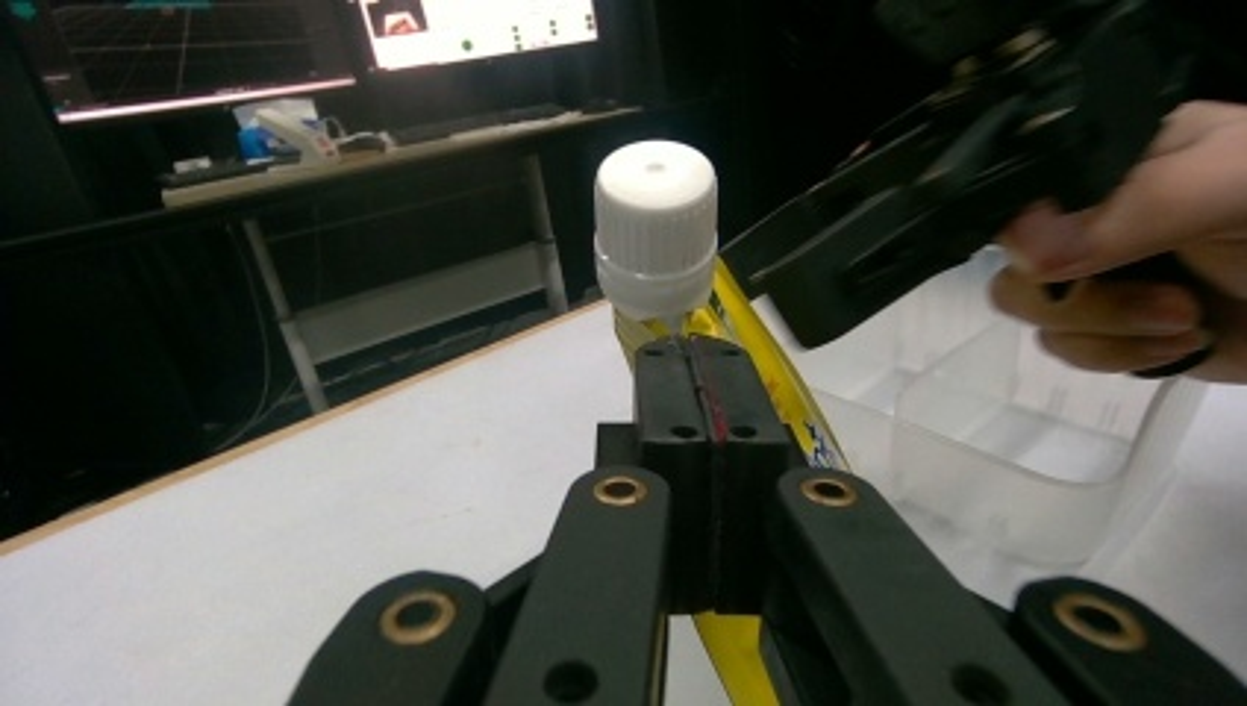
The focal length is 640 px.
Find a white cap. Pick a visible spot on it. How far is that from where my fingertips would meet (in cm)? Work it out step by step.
Where the fingertips would meet: at (678, 395), depth ≈ 11.4 cm
White cap: at (657, 192), depth ≈ 10.8 cm
Forward = object depth - fingertip depth = 10.8 - 11.4 = -0.6 cm
Right of the fingertips ≈ -0.4 cm
Down from the fingertips ≈ -3.5 cm
Distance = √(forward² + right² + down²) = √((-0.6)² + (-0.4)² + (-3.5)²) = 3.6 cm
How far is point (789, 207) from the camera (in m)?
0.230
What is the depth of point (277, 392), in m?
1.748
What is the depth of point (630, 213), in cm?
11.0
